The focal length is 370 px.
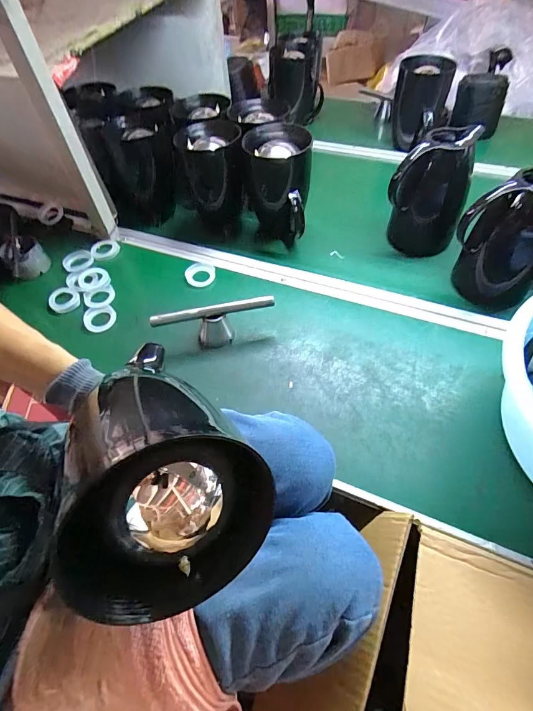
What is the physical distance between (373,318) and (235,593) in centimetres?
49.0

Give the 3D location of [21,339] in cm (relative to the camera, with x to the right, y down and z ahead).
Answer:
(-23.9, -1.6, 35.7)

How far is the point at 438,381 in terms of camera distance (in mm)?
564

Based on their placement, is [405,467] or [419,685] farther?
[405,467]

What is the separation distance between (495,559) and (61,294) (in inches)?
31.05

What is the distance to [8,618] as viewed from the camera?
326 millimetres

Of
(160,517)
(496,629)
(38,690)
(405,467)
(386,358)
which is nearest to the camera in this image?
(160,517)

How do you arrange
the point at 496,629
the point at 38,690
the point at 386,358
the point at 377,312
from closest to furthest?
the point at 38,690, the point at 496,629, the point at 386,358, the point at 377,312

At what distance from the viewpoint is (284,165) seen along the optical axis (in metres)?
0.65

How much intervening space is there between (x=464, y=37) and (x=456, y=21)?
2.55 inches

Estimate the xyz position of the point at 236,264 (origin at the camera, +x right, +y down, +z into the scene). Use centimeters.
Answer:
(-6.0, -18.6, 74.6)

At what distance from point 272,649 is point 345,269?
2.021ft

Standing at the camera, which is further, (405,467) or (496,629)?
(405,467)

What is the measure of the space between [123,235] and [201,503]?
0.73 meters

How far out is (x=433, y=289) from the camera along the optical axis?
27.57 inches

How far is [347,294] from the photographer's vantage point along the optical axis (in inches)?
26.96

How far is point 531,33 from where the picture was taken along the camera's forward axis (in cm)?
137.7

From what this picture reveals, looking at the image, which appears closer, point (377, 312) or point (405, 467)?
point (405, 467)

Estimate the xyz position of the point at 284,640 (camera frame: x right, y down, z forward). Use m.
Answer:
(0.014, 0.224, 0.287)

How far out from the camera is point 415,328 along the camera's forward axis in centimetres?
63.7

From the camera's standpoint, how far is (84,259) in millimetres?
787

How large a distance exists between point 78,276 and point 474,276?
759mm

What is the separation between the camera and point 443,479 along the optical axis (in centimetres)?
47.6
